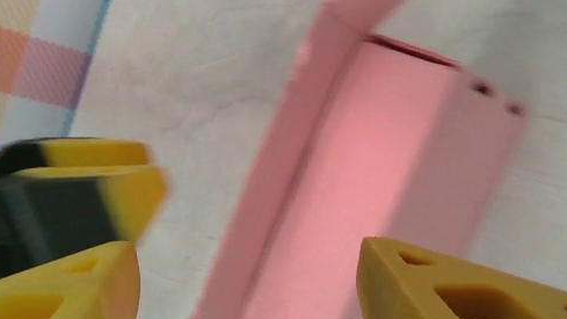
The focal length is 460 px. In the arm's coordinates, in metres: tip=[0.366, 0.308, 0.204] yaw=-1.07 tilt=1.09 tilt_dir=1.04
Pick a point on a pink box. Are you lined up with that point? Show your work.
Pink box: at (390, 143)
Going straight down, the gripper lands at: (524, 274)
Gap right in the image: about -0.007 m
Gap up in the image: about 0.045 m
Image right, in the arm's axes = (cos(yaw), sin(yaw)) = (cos(-1.07), sin(-1.07)) = (0.480, -0.877)
Image up, in the arm's axes = (-sin(yaw), cos(yaw)) = (0.877, 0.480)
Move = gap right * image right + gap up * image up = -0.007 * (0.480, -0.877) + 0.045 * (0.877, 0.480) = (0.036, 0.028) m
Goal = tip + move = (0.366, 0.308) + (0.036, 0.028) = (0.402, 0.336) m
Distance to move = sqrt(0.036^2 + 0.028^2) = 0.046 m
Lined up (within 0.02 m)? 0.046 >= 0.02, so no
